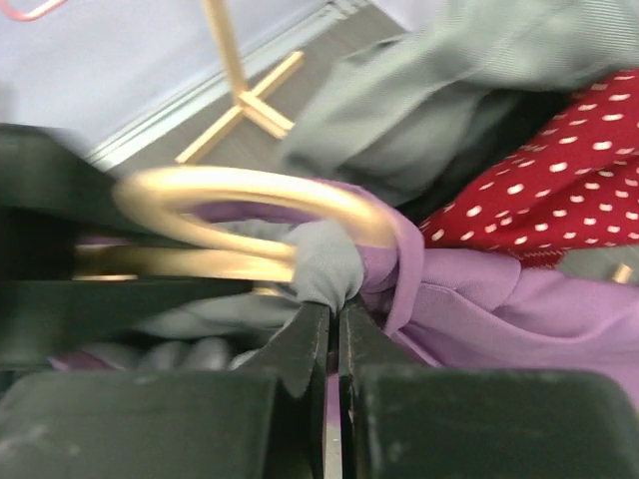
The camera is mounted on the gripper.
Q1. I'd like the distance from the camera to pixel (x=367, y=319). Answer in inches.
A1. 4.3

Q2. I'd like the distance from the camera to pixel (x=154, y=266). Answer in inches.
A2. 6.2

Q3. I'd like the distance from the camera to pixel (x=571, y=265). Answer in inches.
A3. 23.5

Q4. I'd like the distance from the camera to pixel (x=0, y=40). Answer in inches.
A4. 20.7

Q5. I'd like the distance from the camera to pixel (x=81, y=35). Answer in inches.
A5. 23.0

